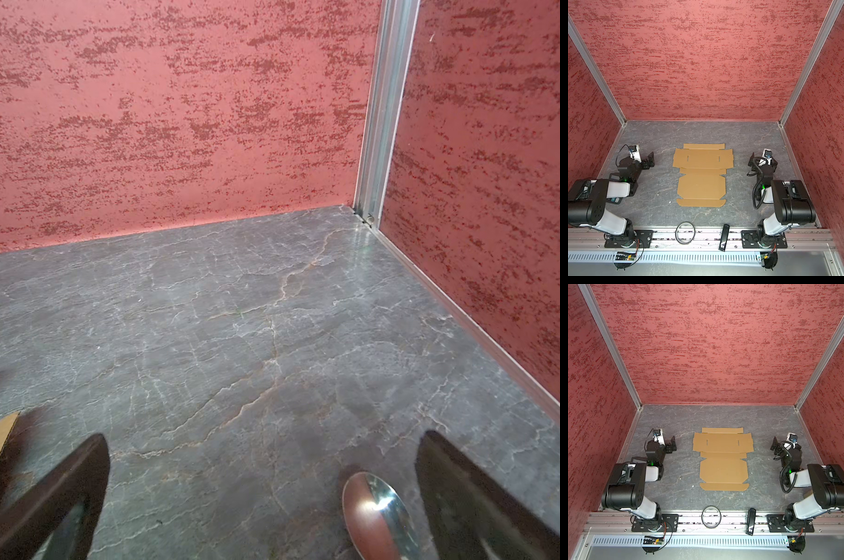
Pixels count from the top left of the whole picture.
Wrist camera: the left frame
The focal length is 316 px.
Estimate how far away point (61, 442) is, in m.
0.22
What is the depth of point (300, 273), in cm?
35.4
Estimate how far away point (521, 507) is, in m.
0.07
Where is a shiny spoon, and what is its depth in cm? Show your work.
Position in the image: (379, 514)
Opposite edges: (347, 528), (406, 509)
Apparent size = √((406 - 347)² + (528 - 509)²) = 62 px
Real size ≈ 3.4 cm
Depth = focal length × real size / apparent size = 316 × 3.4 / 62 = 17.3 cm
